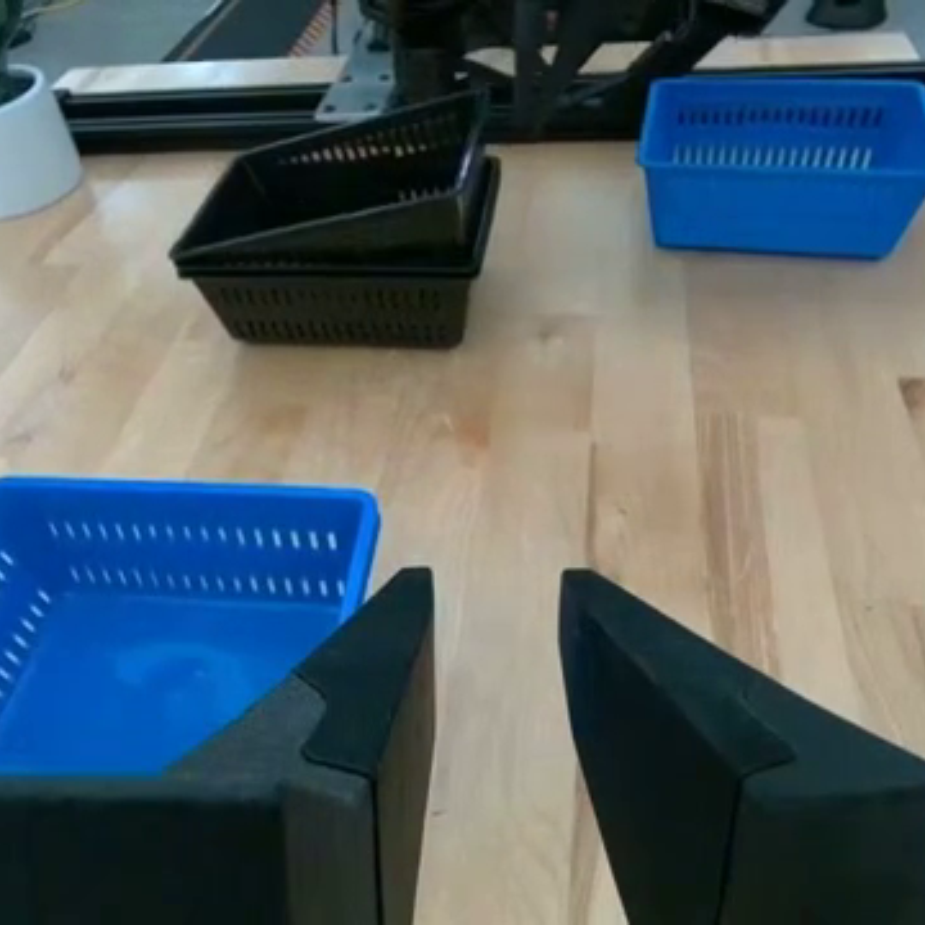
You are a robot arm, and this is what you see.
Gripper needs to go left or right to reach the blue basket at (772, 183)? right
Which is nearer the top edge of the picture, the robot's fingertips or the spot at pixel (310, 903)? the robot's fingertips
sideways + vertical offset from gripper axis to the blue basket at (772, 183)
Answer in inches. right: 7.0; up: 1.9
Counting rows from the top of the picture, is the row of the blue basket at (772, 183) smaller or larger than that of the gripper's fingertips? smaller
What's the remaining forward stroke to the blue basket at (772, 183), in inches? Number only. 14.5
